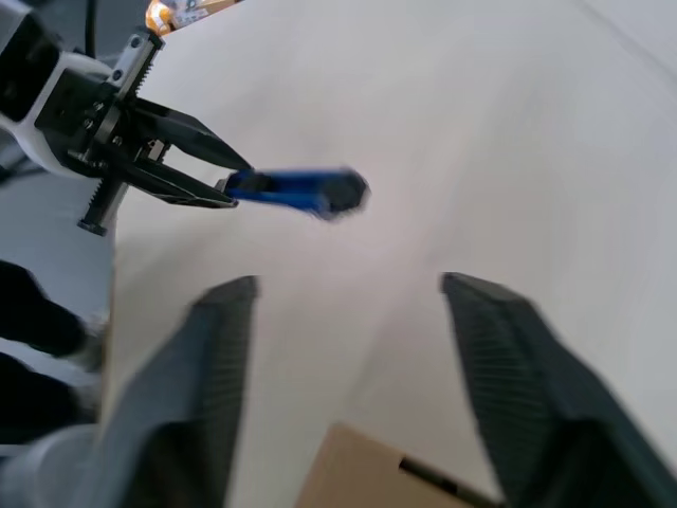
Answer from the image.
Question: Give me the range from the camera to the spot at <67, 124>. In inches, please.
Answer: Approx. 8.0 in

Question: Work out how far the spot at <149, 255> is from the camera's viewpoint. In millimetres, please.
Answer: Approx. 298 mm

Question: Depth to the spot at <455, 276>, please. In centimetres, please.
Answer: Approx. 10.4 cm

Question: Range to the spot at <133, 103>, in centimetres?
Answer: Approx. 21.4 cm

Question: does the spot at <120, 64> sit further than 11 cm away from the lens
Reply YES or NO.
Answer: YES

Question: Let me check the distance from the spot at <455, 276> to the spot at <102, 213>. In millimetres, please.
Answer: Approx. 193 mm

